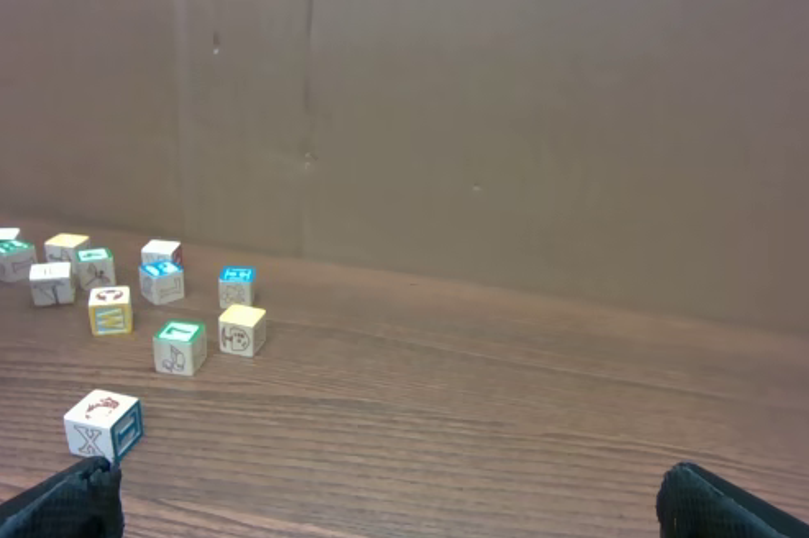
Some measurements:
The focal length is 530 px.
**Question:** If a tape measure were stretched from the white cube seen at (51, 276) to the cream cube seen at (178, 343), which way would it unroll in the image, left or right?
**Answer:** right

**Question:** Suppose the white cube seen at (51, 276) leans over sideways onto the cream cube seen at (178, 343). Which side of the white cube seen at (51, 276) should be propped, left or right, camera's view?
**Answer:** right

